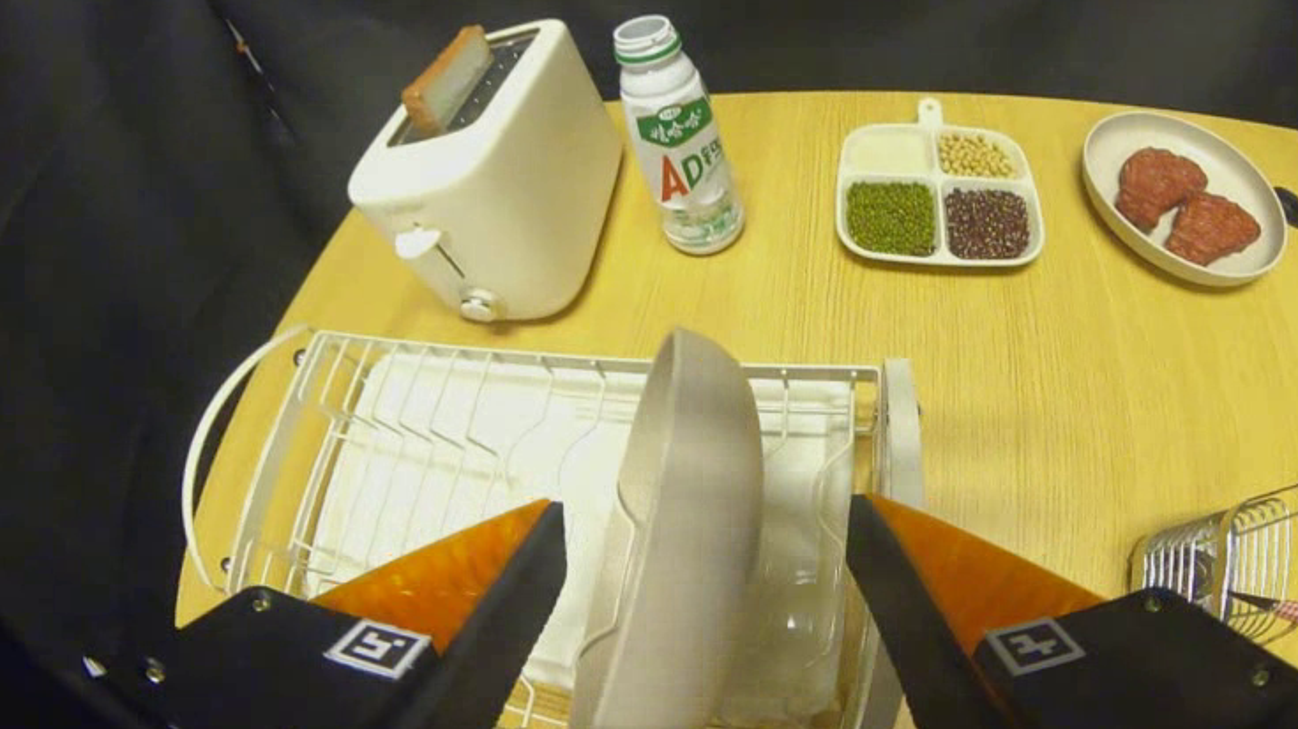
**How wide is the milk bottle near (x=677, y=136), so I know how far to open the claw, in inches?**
Approx. 2.1 in

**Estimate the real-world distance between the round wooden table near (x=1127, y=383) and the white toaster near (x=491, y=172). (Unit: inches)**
Approx. 16.5 in

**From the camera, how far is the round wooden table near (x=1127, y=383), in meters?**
Approx. 0.296 m

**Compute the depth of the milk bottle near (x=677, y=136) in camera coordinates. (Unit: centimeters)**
Approx. 33.6 cm

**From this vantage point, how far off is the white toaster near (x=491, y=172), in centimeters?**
Approx. 31.3 cm

